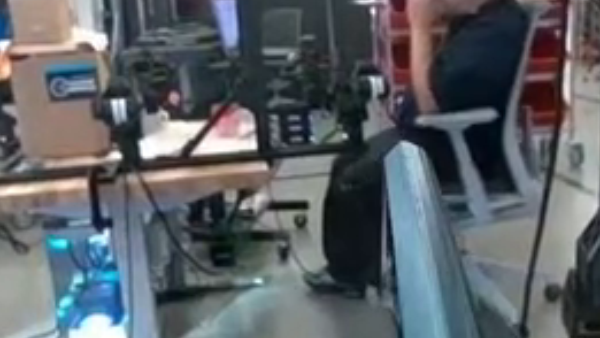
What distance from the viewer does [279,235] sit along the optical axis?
3.390 m

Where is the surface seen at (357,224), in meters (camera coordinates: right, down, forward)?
(0.190, 0.181, 2.412)

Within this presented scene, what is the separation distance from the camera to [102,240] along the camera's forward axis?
2.426 meters

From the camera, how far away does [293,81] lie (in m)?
2.657

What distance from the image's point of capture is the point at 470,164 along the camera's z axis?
2184mm

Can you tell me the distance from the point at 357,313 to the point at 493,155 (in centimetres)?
79.8

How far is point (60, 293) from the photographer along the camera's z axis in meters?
2.561

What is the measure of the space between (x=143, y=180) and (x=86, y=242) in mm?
668

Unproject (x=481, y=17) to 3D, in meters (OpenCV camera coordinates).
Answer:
(0.552, -0.457, 2.245)

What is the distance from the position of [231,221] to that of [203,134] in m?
1.136

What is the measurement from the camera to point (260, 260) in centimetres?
325.0

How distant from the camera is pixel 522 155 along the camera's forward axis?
2.257 metres

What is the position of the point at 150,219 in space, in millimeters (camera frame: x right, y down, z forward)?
(-399, 139, 2043)

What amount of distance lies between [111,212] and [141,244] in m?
0.133

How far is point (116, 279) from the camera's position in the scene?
2423 mm

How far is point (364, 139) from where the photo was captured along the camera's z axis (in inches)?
87.67
